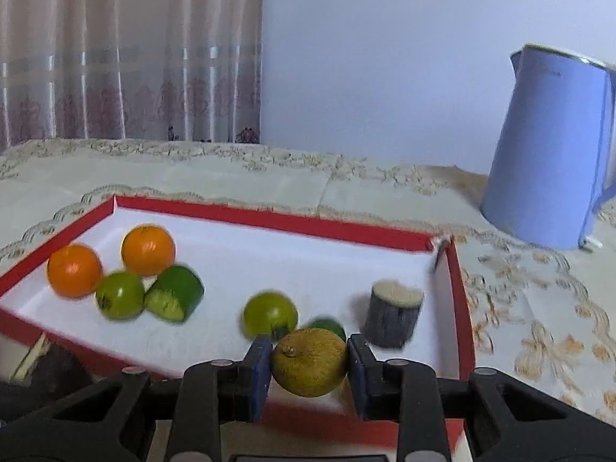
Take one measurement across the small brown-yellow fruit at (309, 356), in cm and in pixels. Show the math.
Actual size ≈ 2.3 cm
Edge pixels: (309, 328), (309, 398)
Size in pixels = 398 - 328 = 70 px
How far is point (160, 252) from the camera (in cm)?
29.0
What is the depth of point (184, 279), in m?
0.256
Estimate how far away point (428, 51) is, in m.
0.968
